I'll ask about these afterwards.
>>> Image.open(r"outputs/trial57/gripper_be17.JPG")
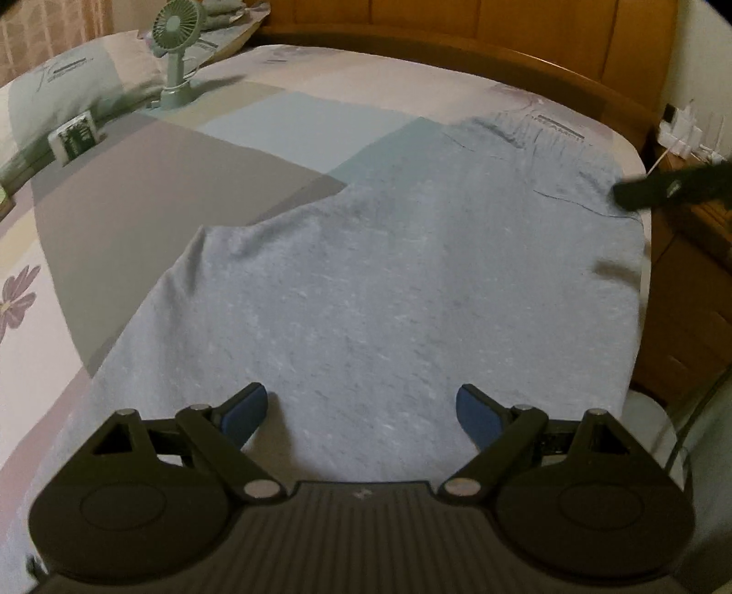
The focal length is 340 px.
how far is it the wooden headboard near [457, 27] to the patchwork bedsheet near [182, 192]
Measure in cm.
Around 61.4 cm.
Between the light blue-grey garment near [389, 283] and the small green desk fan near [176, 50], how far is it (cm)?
Around 55.5 cm.
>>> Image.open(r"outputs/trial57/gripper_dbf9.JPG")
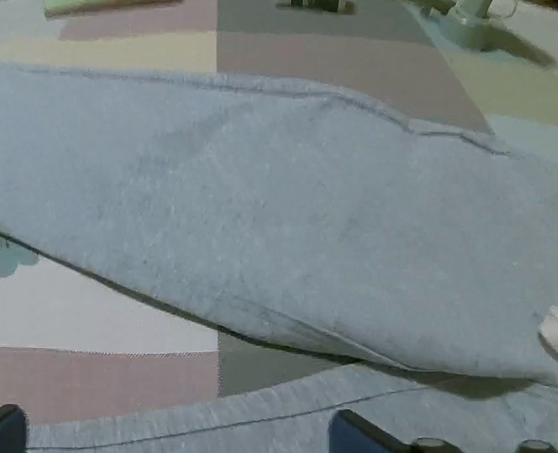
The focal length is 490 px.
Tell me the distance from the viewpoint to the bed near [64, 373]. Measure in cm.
Around 21.7 cm.
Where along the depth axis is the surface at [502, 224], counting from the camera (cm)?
Around 31.9 cm.
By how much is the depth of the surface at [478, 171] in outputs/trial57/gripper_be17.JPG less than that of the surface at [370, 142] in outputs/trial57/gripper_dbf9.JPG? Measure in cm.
11.0 cm.
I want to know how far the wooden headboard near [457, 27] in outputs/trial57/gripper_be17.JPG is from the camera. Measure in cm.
Around 48.6 cm.
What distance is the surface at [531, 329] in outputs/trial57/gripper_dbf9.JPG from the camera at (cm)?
Around 24.3 cm.
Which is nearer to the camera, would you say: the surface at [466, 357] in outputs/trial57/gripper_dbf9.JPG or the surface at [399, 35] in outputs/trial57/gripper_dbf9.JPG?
The surface at [466, 357] in outputs/trial57/gripper_dbf9.JPG.
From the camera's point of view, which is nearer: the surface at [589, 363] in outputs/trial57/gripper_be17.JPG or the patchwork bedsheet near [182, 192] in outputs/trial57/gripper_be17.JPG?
The surface at [589, 363] in outputs/trial57/gripper_be17.JPG.
